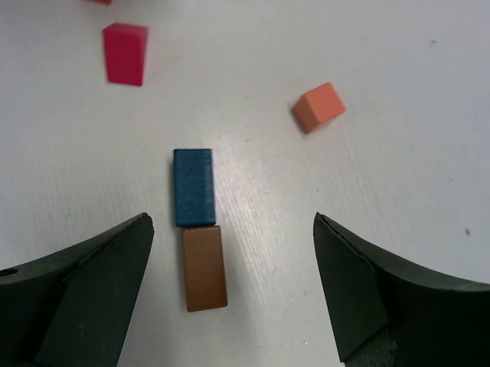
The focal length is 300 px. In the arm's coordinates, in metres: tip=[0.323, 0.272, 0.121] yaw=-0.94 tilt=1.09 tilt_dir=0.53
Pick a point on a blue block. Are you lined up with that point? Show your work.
Blue block: at (193, 164)
Spot straight below the gripper: (215, 229)
Error right in the image: about -0.018 m
Error up in the image: about 0.049 m
Image right, in the arm's axes = (cos(yaw), sin(yaw)) = (cos(-0.94), sin(-0.94)) = (0.590, -0.808)
Image up, in the arm's axes = (-sin(yaw), cos(yaw)) = (0.808, 0.590)
Move = error right * image right + error up * image up = -0.018 * (0.590, -0.808) + 0.049 * (0.808, 0.590) = (0.029, 0.043) m
Target = tip + move = (0.323, 0.272) + (0.029, 0.043) = (0.352, 0.315) m
Length of the move = sqrt(0.029^2 + 0.043^2) = 0.052 m
Lined up (within 0.02 m)? 0.052 >= 0.02, so no
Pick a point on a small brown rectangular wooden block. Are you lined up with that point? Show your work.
Small brown rectangular wooden block: at (201, 241)
Spot straight below the gripper: (215, 229)
Error right in the image: about -0.010 m
Error up in the image: about -0.009 m
Image right, in the arm's axes = (cos(yaw), sin(yaw)) = (cos(-0.94), sin(-0.94)) = (0.590, -0.808)
Image up, in the arm's axes = (-sin(yaw), cos(yaw)) = (0.808, 0.590)
Move = error right * image right + error up * image up = -0.010 * (0.590, -0.808) + (-0.009) * (0.808, 0.590) = (-0.013, 0.003) m
Target = tip + move = (0.323, 0.272) + (-0.013, 0.003) = (0.310, 0.275) m
Length of the move = sqrt((-0.013)^2 + 0.003^2) = 0.013 m
Lined up (within 0.02 m)? 0.013 < 0.02, so yes
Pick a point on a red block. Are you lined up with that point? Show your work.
Red block: at (125, 40)
Spot straight below the gripper: (215, 229)
Error right in the image: about -0.077 m
Error up in the image: about 0.147 m
Image right, in the arm's axes = (cos(yaw), sin(yaw)) = (cos(-0.94), sin(-0.94)) = (0.590, -0.808)
Image up, in the arm's axes = (-sin(yaw), cos(yaw)) = (0.808, 0.590)
Move = error right * image right + error up * image up = -0.077 * (0.590, -0.808) + 0.147 * (0.808, 0.590) = (0.073, 0.149) m
Target = tip + move = (0.323, 0.272) + (0.073, 0.149) = (0.396, 0.421) m
Length of the move = sqrt(0.073^2 + 0.149^2) = 0.166 m
Lined up (within 0.02 m)? 0.166 >= 0.02, so no
